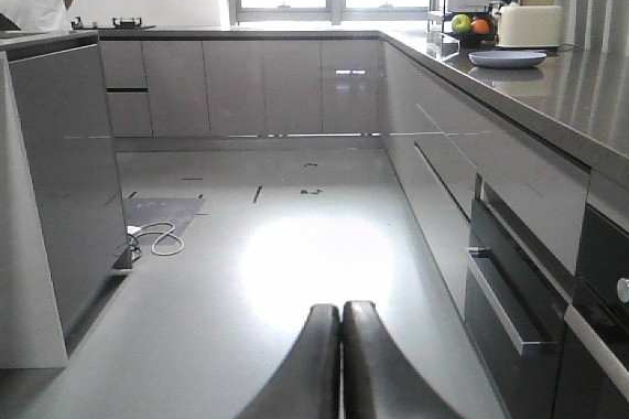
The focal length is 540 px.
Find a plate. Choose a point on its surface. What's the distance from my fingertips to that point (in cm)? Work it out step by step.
Where the fingertips would meet: at (340, 330), depth ≈ 12.0 cm
Plate: at (507, 57), depth ≈ 161.0 cm
Ahead = object depth - fingertip depth = 161.0 - 12.0 = 149.0 cm
Right of the fingertips ≈ 49.2 cm
Down from the fingertips ≈ -43.2 cm
Total distance = √(ahead² + right² + down²) = √(149.0² + 49.2² + (-43.2)²) = 162.8 cm
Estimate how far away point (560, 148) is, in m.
0.903
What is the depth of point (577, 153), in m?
0.826
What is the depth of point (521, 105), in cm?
105.6
